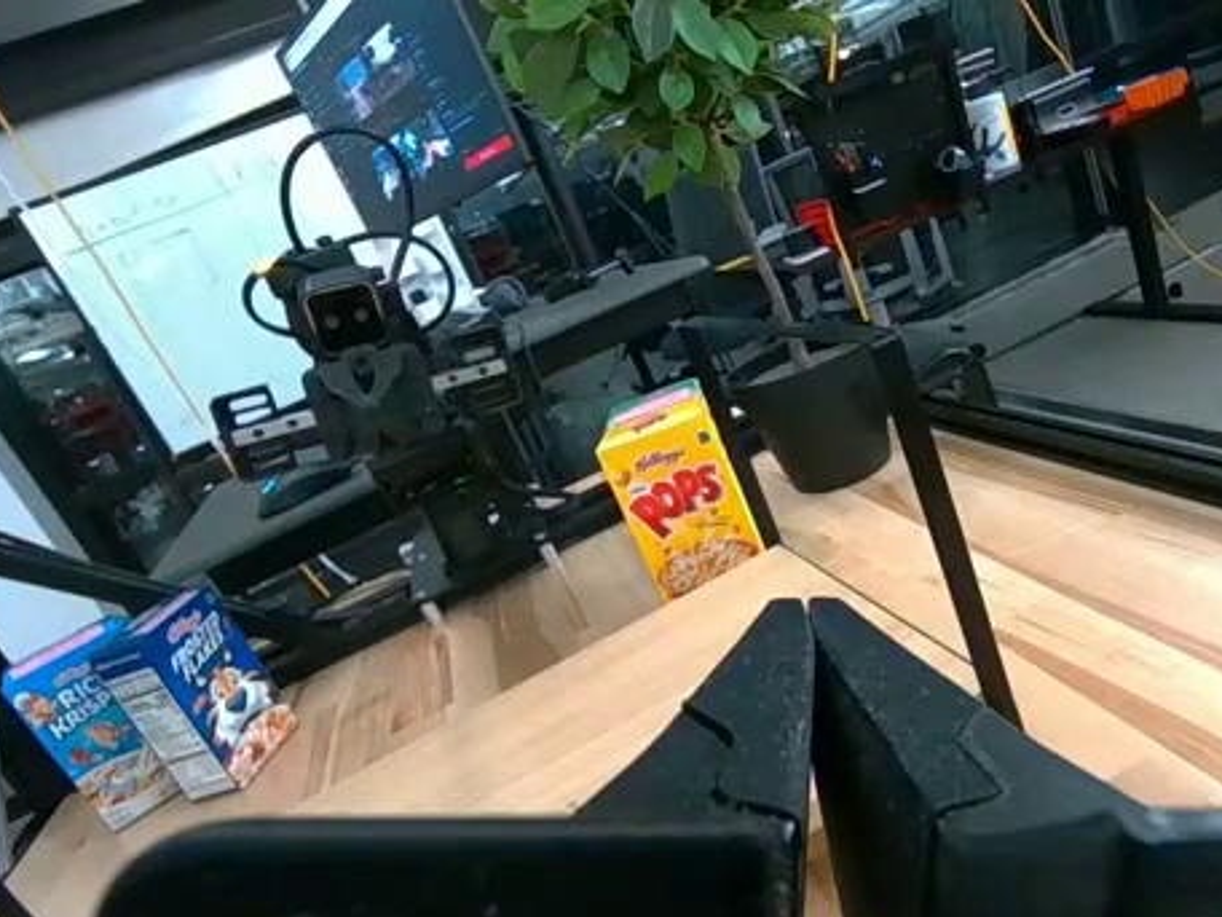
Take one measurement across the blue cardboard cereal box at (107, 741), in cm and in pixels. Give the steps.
Physical size ~ 12.8 cm
Edge pixels: (57, 645), (144, 811)
Size in the image = sqrt((144 - 57)**2 + (811 - 645)**2) = 187 px
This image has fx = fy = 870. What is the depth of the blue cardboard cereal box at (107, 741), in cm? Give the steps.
Depth = focal length * physical size / size in the image = 870 * 12.8 / 187 = 59.6 cm
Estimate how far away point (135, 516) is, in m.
3.290
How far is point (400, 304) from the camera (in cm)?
57.9
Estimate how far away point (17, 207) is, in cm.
298.1
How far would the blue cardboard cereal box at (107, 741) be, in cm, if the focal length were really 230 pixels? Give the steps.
Depth = focal length * physical size / size in the image = 230 * 12.8 / 187 = 15.7 cm
